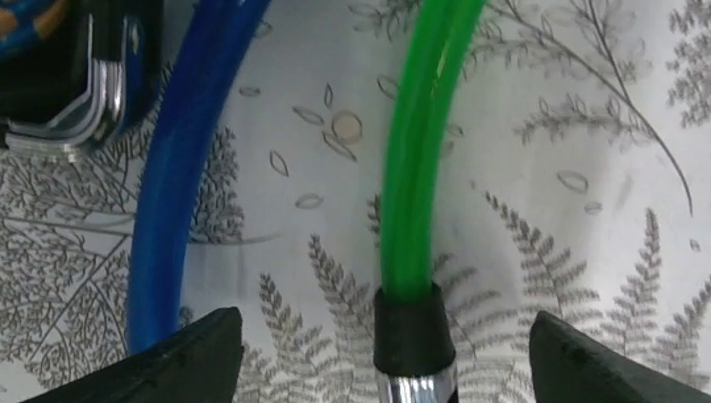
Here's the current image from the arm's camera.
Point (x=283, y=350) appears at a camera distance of 0.16 m.
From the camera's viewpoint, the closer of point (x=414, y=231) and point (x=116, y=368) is point (x=116, y=368).
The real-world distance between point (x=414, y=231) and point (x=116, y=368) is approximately 0.07 m.
